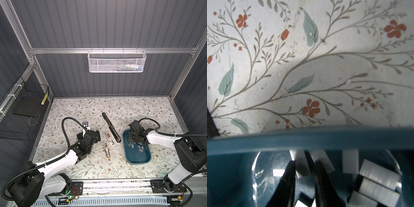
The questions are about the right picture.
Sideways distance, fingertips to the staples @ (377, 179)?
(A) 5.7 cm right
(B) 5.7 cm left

A

